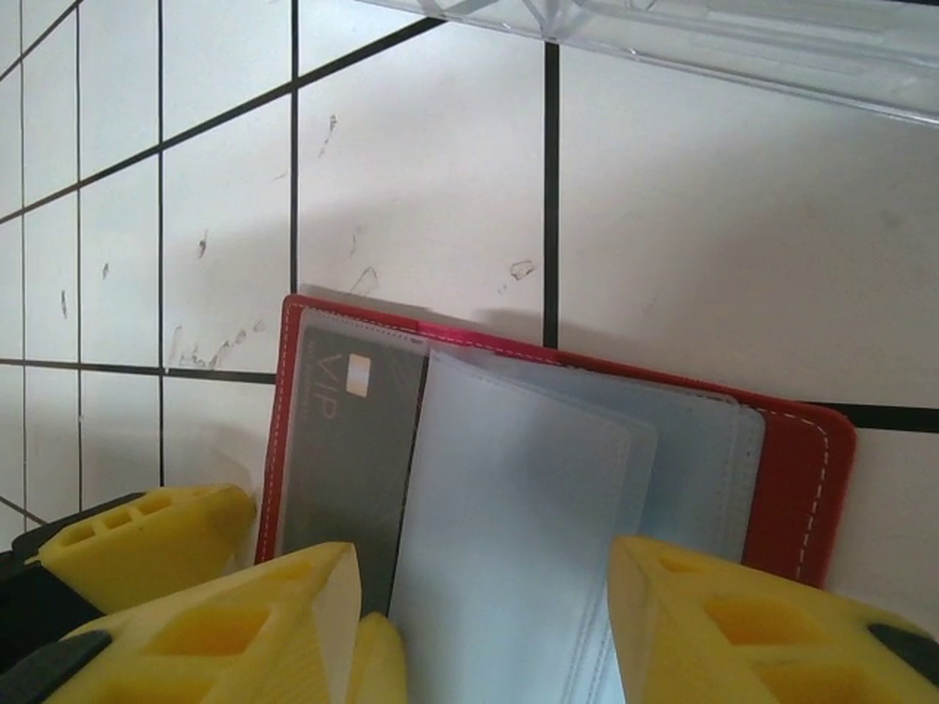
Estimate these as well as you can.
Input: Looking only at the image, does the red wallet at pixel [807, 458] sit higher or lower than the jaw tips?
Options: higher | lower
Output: higher
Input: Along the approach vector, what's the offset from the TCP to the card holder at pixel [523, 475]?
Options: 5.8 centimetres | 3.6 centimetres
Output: 3.6 centimetres
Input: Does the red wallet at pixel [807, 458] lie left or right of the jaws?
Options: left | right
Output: right
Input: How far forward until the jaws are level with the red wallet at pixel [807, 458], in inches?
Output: 0.6 inches.
